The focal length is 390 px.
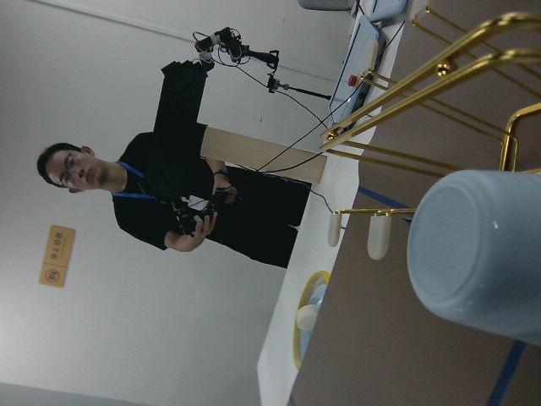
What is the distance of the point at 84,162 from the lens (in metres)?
1.62

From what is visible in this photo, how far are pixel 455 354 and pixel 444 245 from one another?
0.25 meters

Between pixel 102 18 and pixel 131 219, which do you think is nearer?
pixel 131 219

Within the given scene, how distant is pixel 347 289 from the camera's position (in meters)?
0.61

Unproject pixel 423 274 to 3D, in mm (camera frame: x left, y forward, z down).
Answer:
(-63, 162, 29)

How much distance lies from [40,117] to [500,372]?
2735mm

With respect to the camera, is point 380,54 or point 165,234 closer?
point 380,54

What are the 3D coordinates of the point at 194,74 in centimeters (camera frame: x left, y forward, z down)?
(22.5, 117.1, -39.0)

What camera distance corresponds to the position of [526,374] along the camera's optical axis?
0.910 ft

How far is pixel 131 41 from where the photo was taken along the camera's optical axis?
7.924 ft

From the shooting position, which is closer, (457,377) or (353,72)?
(457,377)

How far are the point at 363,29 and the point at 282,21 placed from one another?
5.131ft

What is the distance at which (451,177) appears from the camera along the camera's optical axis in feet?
0.52

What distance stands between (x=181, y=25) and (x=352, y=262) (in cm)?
227.6

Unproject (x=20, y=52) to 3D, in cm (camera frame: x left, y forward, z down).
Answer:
(150.0, 234.4, -91.2)

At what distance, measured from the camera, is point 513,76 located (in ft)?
1.17

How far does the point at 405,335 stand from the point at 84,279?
8.430 feet

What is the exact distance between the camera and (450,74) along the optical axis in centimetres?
15.5

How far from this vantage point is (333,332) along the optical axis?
62.5 centimetres

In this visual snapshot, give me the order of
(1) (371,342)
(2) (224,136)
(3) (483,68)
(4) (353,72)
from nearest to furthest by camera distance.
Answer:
(3) (483,68)
(1) (371,342)
(4) (353,72)
(2) (224,136)

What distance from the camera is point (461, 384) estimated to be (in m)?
0.34

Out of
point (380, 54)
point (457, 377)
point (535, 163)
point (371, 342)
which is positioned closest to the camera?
point (535, 163)

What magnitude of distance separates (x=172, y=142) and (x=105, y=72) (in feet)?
5.09
